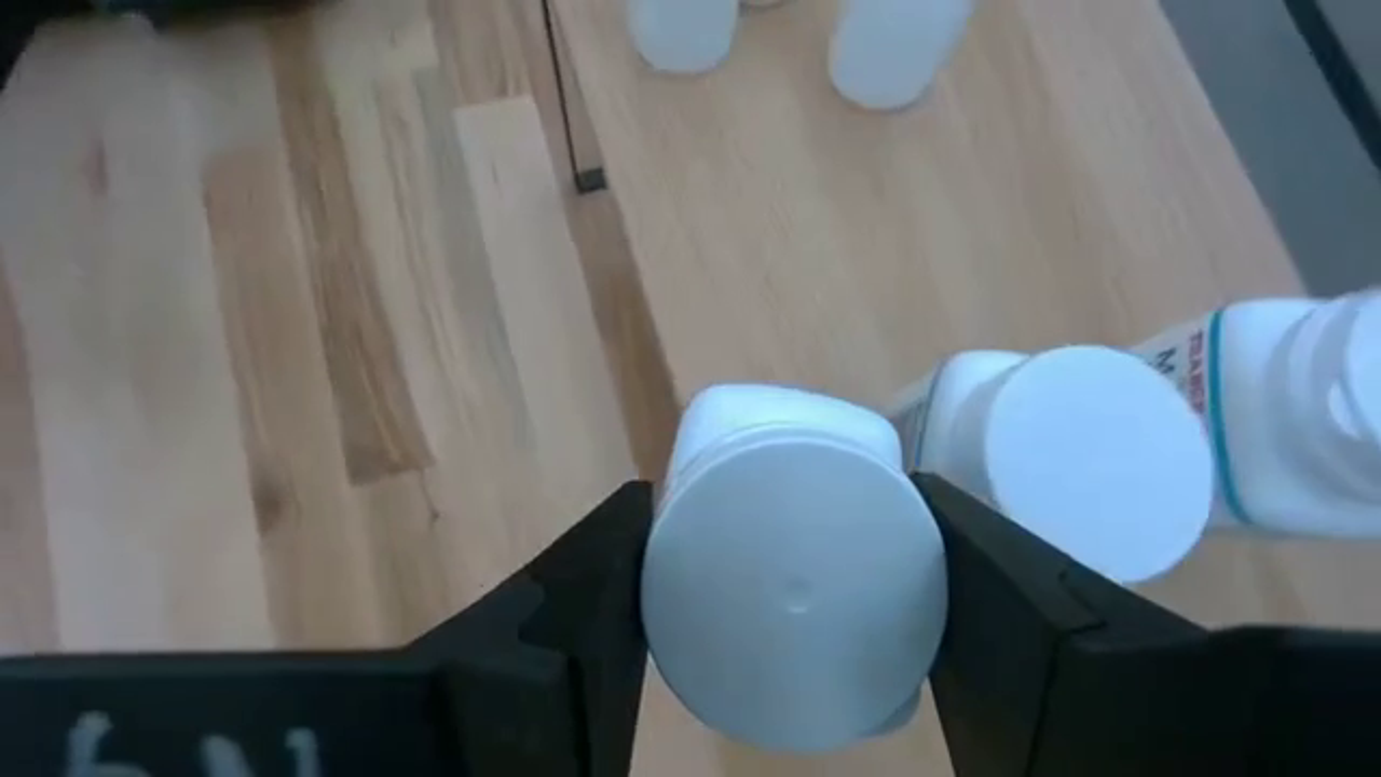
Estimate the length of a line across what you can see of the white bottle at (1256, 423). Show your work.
Real size ≈ 4.7 cm
Edges: (1256, 301), (1256, 527)
Apparent size = 527 - 301 = 226 px
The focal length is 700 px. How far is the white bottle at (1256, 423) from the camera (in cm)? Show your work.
Distance = focal length × real size / apparent size = 700 × 4.7 / 226 = 14.6 cm
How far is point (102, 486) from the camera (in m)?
0.322
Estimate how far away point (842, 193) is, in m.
0.209
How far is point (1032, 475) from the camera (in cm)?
11.0
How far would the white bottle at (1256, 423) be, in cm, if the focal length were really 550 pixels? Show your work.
Distance = focal length × real size / apparent size = 550 × 4.7 / 226 = 11.4 cm
